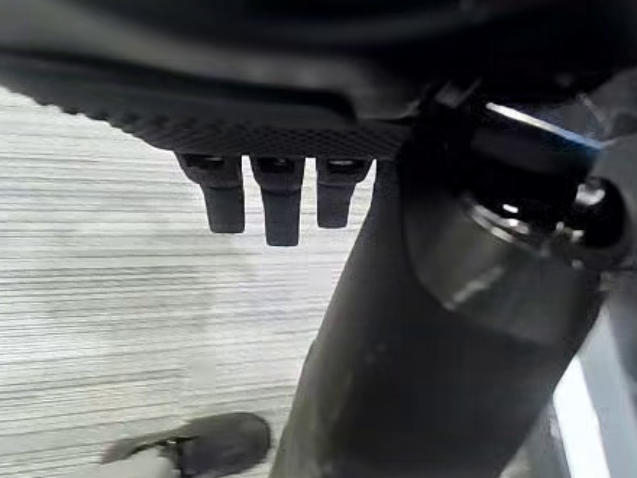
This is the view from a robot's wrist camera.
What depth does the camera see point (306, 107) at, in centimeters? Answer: 6 centimeters
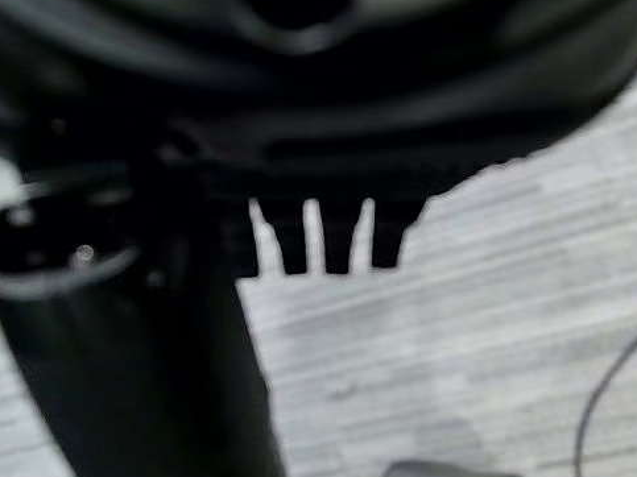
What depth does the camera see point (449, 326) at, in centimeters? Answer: 59 centimeters
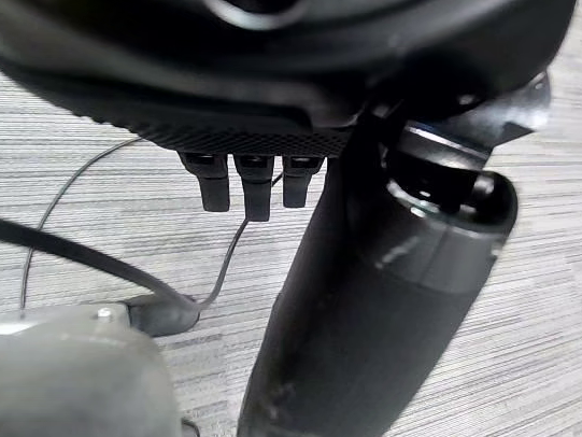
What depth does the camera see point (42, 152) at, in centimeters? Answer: 51 centimeters
